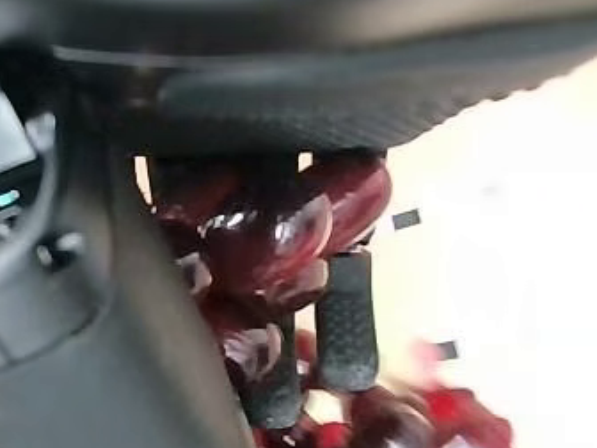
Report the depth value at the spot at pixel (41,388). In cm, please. 4.9 centimeters.
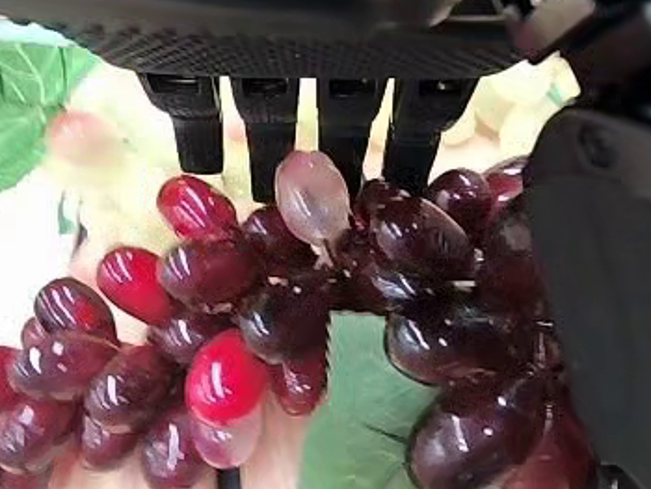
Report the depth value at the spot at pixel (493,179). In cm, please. 14.6 centimeters.
